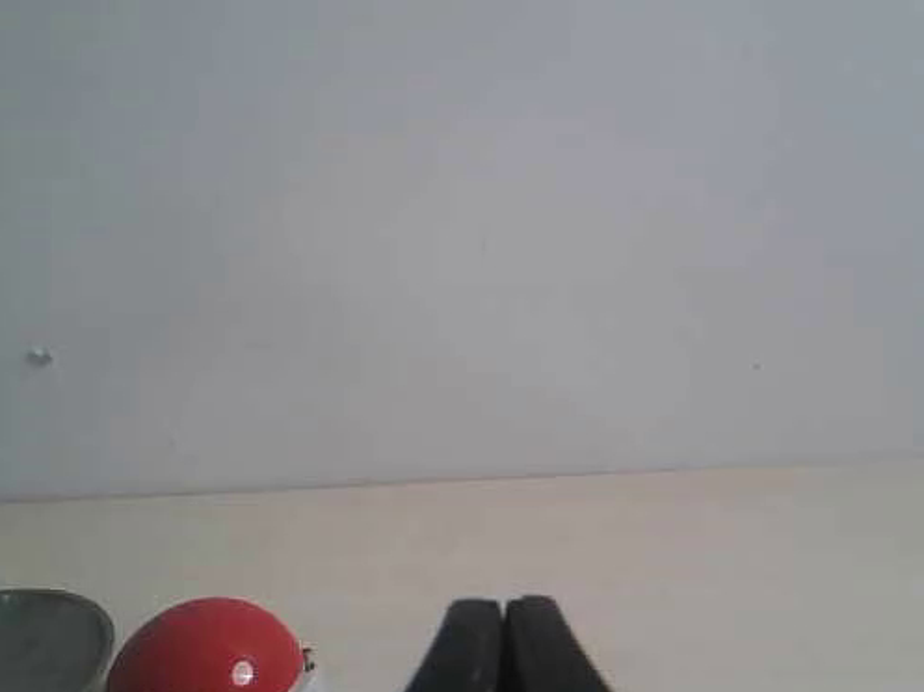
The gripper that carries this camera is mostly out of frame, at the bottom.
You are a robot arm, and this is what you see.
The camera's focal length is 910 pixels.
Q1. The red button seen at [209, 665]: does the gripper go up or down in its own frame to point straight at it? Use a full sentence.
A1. In the gripper's own frame, the vertical direction toward the red button seen at [209, 665] is down.

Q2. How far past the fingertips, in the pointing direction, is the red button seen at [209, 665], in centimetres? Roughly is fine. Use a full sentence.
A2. The approach depth from the fingertips to the red button seen at [209, 665] is about 25 cm.

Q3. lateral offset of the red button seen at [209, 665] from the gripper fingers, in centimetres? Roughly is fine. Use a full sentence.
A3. The off-center distance of the red button seen at [209, 665] from the gripper centerline is 13 cm to the left.

